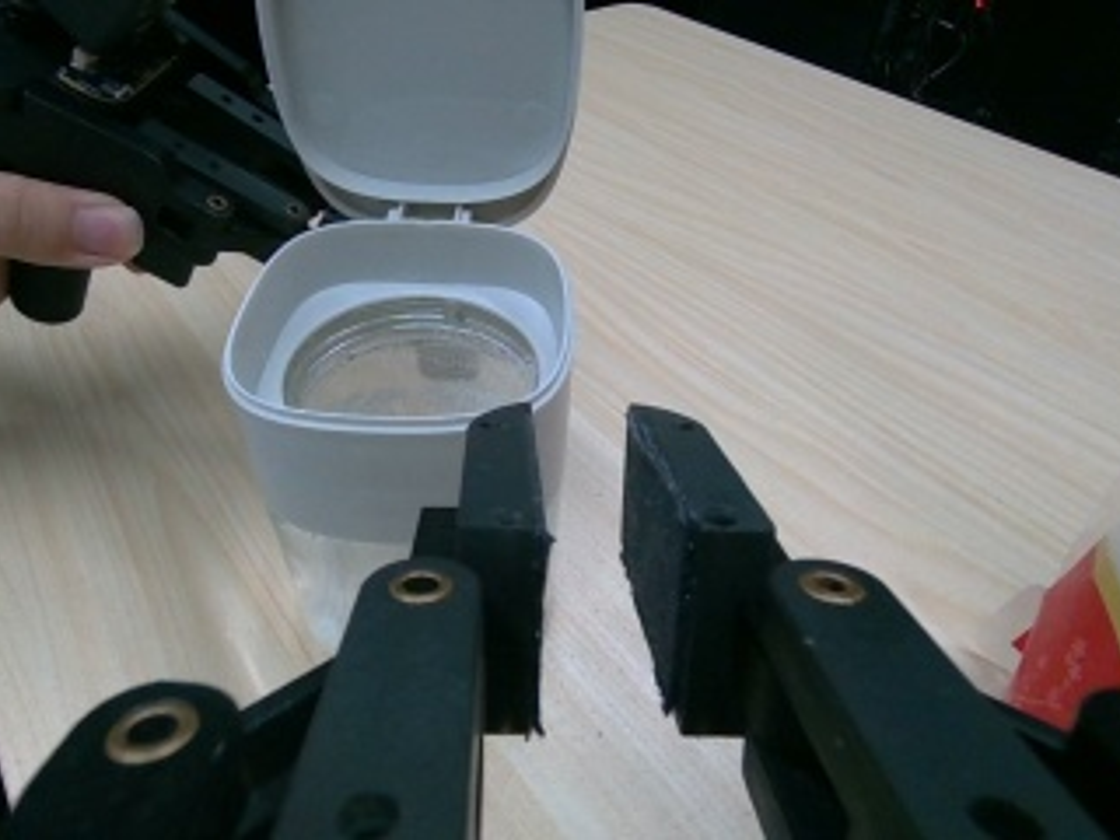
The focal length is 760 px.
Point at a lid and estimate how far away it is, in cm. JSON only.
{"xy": [425, 85], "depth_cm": 19.9}
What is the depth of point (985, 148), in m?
0.47
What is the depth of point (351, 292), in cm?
19.4
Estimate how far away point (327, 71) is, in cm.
19.5
